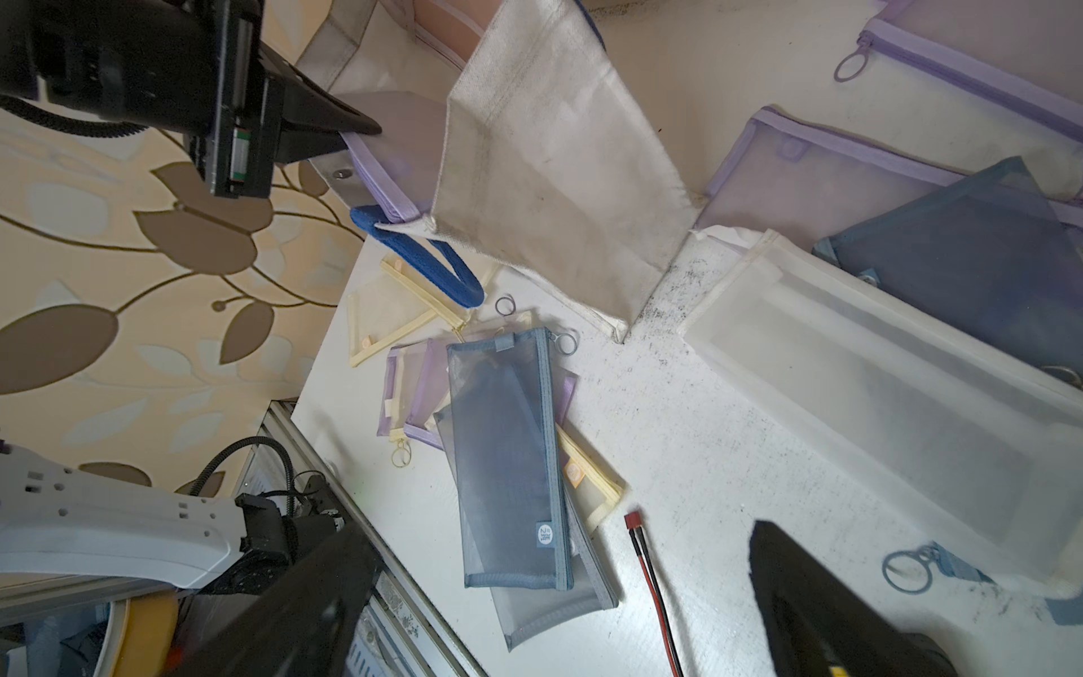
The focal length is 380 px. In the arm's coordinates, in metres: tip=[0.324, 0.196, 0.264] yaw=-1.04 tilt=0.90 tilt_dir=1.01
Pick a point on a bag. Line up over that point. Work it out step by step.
Bag: at (949, 426)
Spot straight below the gripper: (709, 488)
Gap right in the picture: about 0.143 m
Gap up in the picture: about 0.040 m
Picture right, in the arm's axes = (cos(yaw), sin(yaw)) = (cos(-1.04), sin(-1.04)) = (0.506, -0.862)
Picture up, in the arm's axes = (-sin(yaw), cos(yaw)) = (0.862, 0.506)
Move = gap right * picture right + gap up * picture up = 0.143 * (0.506, -0.862) + 0.040 * (0.862, 0.506) = (0.107, -0.103) m
Goal = tip + move = (0.324, 0.196) + (0.107, -0.103) = (0.431, 0.093) m
Length of the move = sqrt(0.107^2 + (-0.103)^2) = 0.149 m
Lined up to begin with (within 0.02 m)? 0.149 >= 0.02, so no
